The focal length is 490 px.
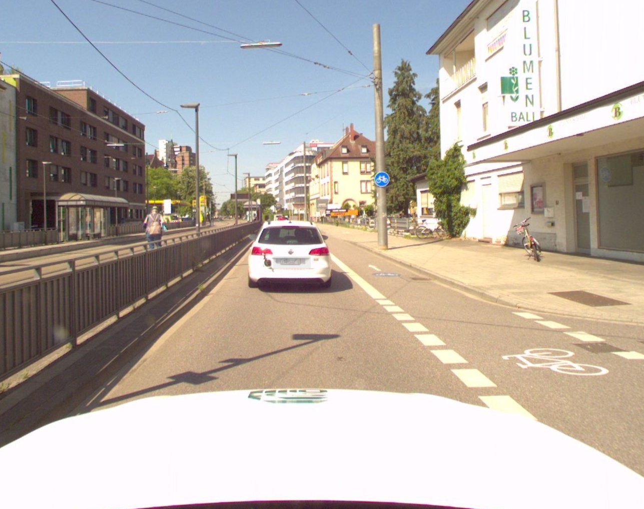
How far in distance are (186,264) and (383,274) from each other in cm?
520

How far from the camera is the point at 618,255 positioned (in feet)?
43.8

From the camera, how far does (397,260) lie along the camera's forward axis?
16.6 meters

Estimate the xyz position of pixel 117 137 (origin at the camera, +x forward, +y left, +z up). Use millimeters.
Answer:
(65724, 29312, 16391)

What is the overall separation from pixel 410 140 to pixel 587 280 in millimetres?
36573

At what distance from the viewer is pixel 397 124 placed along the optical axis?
149ft

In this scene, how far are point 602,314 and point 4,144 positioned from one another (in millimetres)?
44751

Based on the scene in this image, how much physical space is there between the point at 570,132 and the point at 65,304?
10766 millimetres

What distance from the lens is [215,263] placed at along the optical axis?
15.0 metres

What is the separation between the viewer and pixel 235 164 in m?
25.5

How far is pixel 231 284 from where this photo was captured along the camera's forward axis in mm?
11211

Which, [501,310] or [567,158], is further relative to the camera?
[567,158]

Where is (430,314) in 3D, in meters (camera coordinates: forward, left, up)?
(7.80, -1.63, -0.89)

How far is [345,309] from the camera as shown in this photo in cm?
805

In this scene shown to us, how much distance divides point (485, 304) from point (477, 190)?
14.7 m

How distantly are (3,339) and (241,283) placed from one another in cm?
746

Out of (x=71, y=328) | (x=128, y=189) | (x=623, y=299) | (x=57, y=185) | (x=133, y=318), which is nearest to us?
(x=71, y=328)

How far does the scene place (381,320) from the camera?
24.2 ft

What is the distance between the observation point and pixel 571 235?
1588 centimetres

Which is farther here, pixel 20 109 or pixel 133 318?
pixel 20 109

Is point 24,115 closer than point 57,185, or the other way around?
point 24,115

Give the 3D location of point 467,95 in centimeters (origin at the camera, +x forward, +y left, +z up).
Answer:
(2232, -658, 724)

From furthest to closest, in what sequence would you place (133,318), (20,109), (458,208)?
(20,109) → (458,208) → (133,318)
